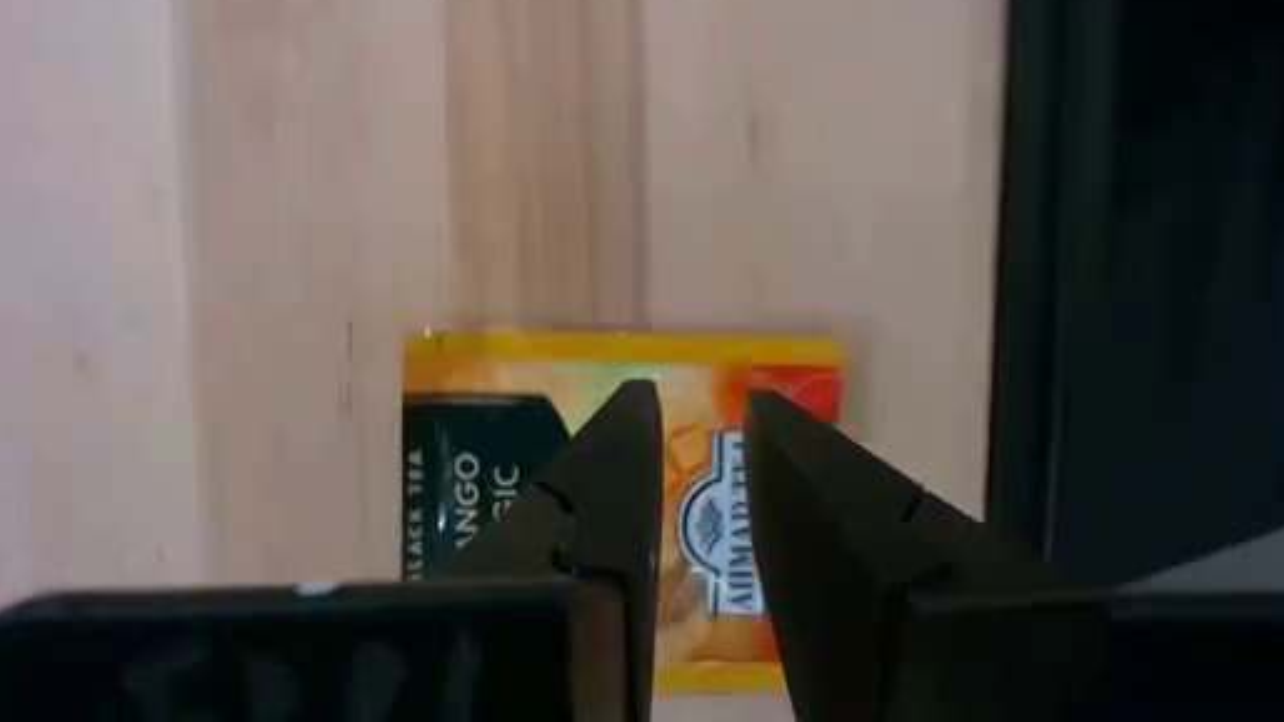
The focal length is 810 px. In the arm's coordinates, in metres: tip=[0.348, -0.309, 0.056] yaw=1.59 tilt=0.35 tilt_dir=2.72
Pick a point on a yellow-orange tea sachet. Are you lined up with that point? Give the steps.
Yellow-orange tea sachet: pixel (695, 453)
Going straight down, the gripper lands at: (659, 376)
Offset right in the picture ≈ 0.007 m
Offset up in the picture ≈ -0.014 m
Picture right, in the arm's axes = (cos(yaw), sin(yaw)) = (cos(1.59), sin(1.59)) = (-0.019, 1.000)
Picture up, in the arm's axes = (-sin(yaw), cos(yaw)) = (-1.000, -0.019)
Move = offset right × picture right + offset up × picture up = 0.007 × (-0.019, 1.000) + (-0.014) × (-1.000, -0.019) = (0.014, 0.007) m
New position = tip + move = (0.348, -0.309) + (0.014, 0.007) = (0.362, -0.302) m
Length of the move = √(0.014² + 0.007²) = 0.016 m
Lined up (within 0.02 m)? 0.016 < 0.02, so yes
